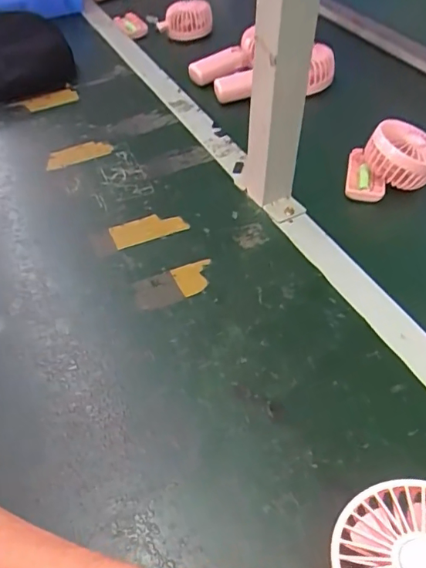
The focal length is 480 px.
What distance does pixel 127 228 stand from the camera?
1.913 feet

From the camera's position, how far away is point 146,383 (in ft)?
1.378

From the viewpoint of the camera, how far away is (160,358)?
0.440 meters

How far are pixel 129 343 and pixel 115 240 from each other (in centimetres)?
16.0

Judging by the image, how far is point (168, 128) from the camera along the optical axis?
0.759 metres

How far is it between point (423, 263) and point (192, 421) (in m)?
0.632

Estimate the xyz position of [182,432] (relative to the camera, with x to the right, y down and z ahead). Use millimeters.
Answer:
(-25, 126, 388)

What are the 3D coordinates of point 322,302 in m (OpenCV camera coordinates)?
(0.107, 0.022, 0.496)

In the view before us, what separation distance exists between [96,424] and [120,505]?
0.250ft

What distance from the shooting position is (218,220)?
23.24 inches

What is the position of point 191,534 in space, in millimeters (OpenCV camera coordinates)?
(-15, 184, 327)

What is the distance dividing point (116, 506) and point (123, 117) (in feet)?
2.152

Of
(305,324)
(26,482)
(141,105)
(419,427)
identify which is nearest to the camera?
(26,482)

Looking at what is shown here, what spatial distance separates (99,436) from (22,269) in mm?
238

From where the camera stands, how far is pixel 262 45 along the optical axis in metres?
0.500

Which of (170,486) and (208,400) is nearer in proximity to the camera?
(170,486)

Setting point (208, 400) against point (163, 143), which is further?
point (163, 143)

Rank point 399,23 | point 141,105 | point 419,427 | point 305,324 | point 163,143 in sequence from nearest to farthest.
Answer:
point 419,427 → point 305,324 → point 163,143 → point 141,105 → point 399,23

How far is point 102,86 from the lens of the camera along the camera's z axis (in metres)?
0.876

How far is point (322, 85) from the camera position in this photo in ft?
2.834

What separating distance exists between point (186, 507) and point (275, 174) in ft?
1.313

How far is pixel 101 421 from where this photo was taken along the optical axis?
0.392 meters

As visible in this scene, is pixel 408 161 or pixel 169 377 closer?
pixel 169 377
